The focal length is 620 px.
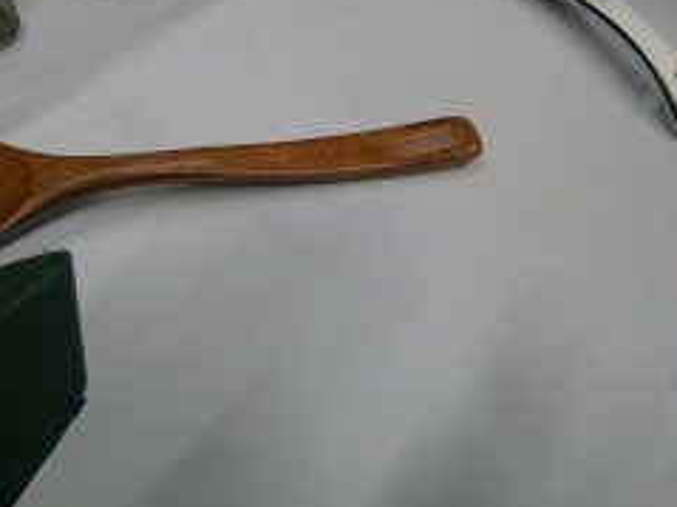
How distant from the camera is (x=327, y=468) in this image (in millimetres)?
123

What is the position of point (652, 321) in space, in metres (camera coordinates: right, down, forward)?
(0.078, 0.017, 0.154)

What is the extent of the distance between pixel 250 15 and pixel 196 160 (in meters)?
0.079

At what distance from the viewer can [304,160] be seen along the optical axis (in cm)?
16.3

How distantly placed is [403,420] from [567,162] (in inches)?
3.89

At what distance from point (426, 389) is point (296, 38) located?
0.415 feet

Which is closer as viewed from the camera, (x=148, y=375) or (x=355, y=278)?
(x=148, y=375)

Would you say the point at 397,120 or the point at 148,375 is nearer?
the point at 148,375

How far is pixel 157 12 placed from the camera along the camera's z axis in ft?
0.660

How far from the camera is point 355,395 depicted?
0.133 m

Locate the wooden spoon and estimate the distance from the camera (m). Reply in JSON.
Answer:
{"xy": [77, 177], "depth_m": 0.145}

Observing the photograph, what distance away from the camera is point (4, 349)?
0.224ft

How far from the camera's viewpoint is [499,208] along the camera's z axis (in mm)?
170

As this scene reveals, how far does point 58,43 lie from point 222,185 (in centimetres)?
7.7

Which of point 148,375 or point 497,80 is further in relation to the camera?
point 497,80

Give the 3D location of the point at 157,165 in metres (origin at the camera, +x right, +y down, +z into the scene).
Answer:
(-0.045, -0.022, 0.150)

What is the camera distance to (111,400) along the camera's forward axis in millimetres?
125

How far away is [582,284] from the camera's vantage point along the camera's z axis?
0.159 m
